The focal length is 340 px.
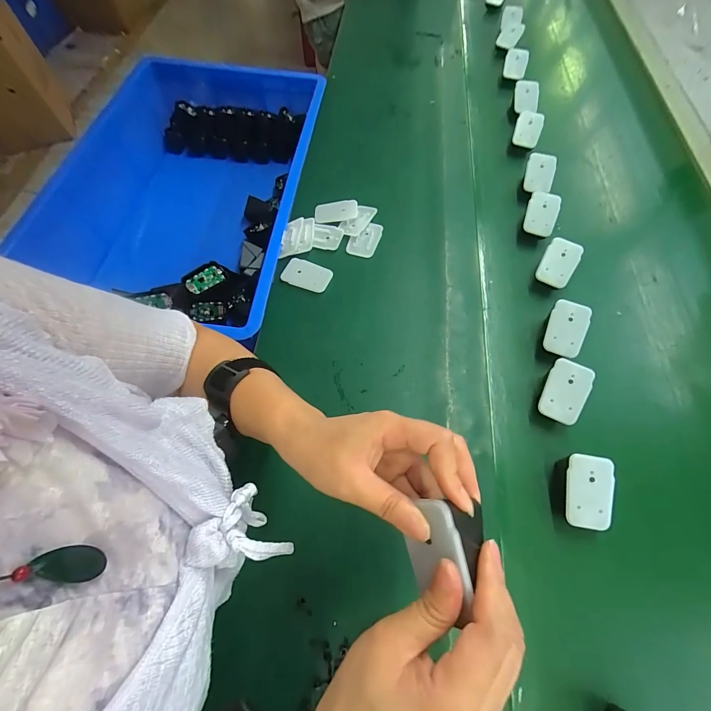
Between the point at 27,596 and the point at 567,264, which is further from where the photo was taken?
the point at 567,264

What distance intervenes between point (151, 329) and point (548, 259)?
47.8 cm

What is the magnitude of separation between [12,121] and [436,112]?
1649 mm

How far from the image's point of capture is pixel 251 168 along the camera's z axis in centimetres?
74.3

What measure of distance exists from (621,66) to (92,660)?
1.731 metres

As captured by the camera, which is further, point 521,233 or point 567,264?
point 521,233

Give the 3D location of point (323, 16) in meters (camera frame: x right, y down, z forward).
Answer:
(-0.090, -0.948, 0.940)

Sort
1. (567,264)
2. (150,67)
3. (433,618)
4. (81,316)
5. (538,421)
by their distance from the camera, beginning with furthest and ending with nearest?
(150,67)
(567,264)
(538,421)
(81,316)
(433,618)

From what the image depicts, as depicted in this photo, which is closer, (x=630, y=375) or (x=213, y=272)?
(x=630, y=375)

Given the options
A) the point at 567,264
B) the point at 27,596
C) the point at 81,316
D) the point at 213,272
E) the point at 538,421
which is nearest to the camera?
the point at 27,596

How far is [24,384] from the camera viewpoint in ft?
0.520

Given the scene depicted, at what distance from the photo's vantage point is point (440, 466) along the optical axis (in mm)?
201

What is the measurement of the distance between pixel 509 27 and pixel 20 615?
39.60 inches

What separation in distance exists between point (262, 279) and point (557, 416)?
406 millimetres

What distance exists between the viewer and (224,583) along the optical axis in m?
0.243

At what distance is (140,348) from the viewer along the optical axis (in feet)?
0.858

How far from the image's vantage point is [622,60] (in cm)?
107.3

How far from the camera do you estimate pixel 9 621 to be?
140mm

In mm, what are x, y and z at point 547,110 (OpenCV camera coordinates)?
(350, -446, 613)

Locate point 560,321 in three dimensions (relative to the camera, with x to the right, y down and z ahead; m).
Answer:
(0.253, -0.042, 0.414)

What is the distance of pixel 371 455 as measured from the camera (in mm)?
217

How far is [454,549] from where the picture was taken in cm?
19.0

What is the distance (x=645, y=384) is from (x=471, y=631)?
41.2 centimetres
